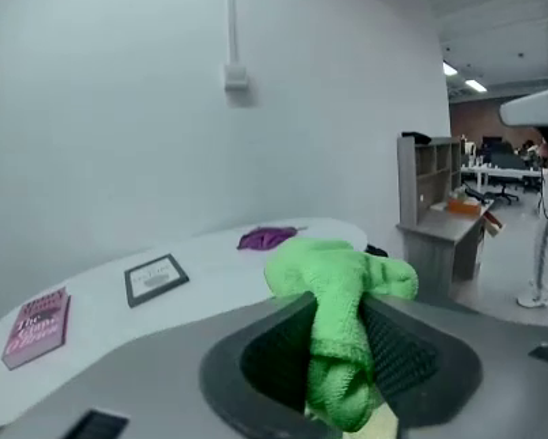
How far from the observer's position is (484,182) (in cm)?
258.9

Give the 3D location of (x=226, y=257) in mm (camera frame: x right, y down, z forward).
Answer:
(-135, 107, 596)

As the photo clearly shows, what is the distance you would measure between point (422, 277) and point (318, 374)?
1567mm

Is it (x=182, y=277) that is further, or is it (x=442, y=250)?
(x=442, y=250)

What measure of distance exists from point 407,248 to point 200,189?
1.395m

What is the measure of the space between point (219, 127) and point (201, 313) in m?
0.621

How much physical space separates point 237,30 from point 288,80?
29.9 cm

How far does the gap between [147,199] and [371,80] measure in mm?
1227

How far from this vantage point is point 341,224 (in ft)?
2.214

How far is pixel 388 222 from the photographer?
1.204 metres

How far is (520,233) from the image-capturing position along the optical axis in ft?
4.834

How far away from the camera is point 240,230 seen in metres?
0.792

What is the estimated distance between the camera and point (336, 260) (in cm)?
11.6

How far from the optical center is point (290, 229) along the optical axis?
2.104 feet

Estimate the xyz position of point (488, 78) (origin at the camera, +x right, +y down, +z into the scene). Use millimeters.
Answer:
(4554, -3160, 2244)

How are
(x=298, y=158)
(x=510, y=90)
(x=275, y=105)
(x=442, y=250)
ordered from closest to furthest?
(x=275, y=105)
(x=298, y=158)
(x=442, y=250)
(x=510, y=90)

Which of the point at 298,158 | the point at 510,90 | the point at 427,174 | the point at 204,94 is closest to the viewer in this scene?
the point at 204,94

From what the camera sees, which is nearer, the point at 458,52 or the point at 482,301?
the point at 482,301

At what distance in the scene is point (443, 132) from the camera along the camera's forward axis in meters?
1.301

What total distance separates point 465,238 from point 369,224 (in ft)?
3.499

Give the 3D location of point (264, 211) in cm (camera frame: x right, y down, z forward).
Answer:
(-4.0, -3.3, 86.9)

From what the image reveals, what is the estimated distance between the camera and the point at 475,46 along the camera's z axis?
1.448 meters

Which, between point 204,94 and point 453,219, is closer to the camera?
point 204,94
